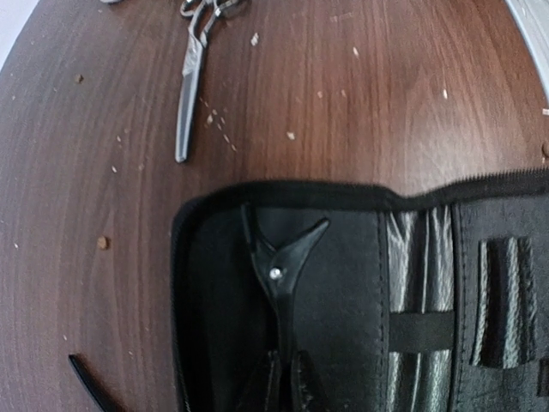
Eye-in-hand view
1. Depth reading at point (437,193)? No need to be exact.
around 0.11 m
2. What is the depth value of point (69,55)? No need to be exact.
around 0.22 m
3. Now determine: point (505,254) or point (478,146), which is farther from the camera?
point (478,146)
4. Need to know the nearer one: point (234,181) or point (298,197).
point (298,197)
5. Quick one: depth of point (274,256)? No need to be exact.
around 0.10 m
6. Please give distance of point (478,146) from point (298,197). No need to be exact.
around 0.10 m
